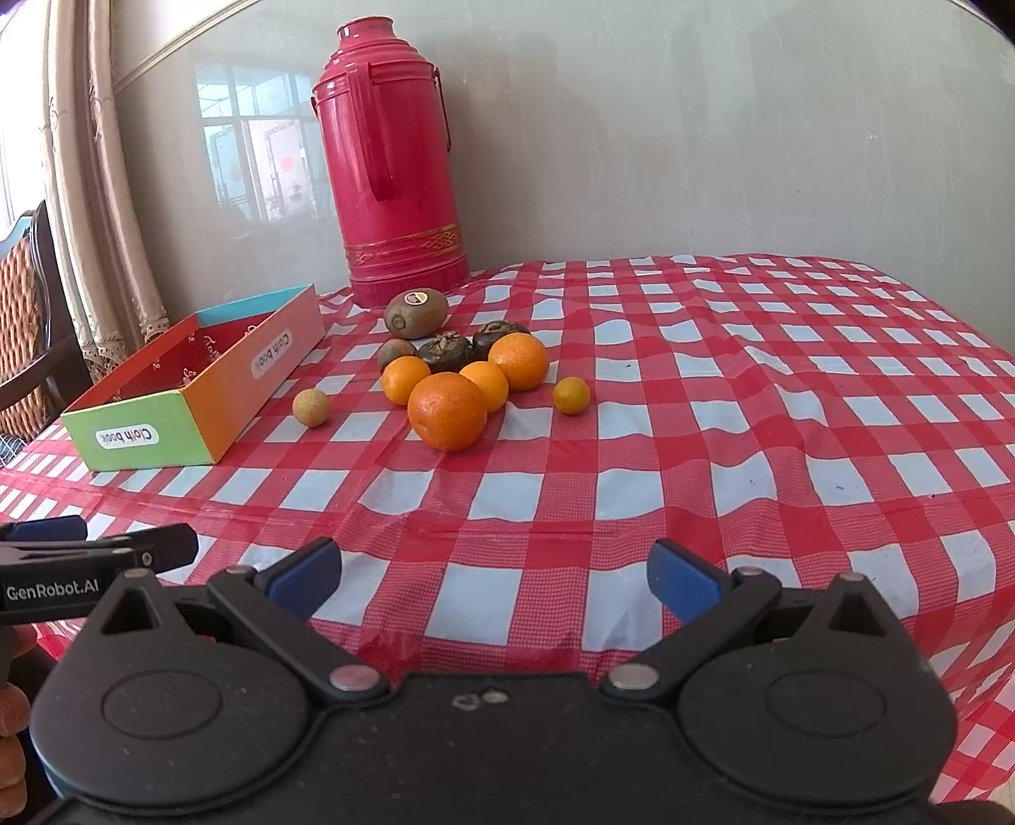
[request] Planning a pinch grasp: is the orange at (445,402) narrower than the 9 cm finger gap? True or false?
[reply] True
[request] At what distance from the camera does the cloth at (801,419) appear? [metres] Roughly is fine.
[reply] Approximately 0.21 m
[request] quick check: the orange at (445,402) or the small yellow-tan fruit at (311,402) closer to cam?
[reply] The orange
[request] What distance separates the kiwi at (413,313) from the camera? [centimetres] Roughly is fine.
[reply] Approximately 39 cm
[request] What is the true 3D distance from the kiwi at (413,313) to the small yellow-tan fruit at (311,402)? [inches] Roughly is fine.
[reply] Approximately 6 in
